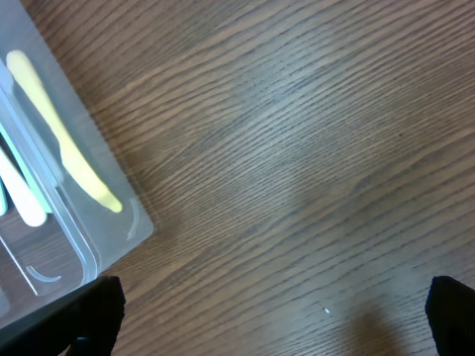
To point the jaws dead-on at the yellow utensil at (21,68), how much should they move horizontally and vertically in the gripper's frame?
left 23.0 cm / up 4.0 cm
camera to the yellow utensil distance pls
approximately 29.2 cm
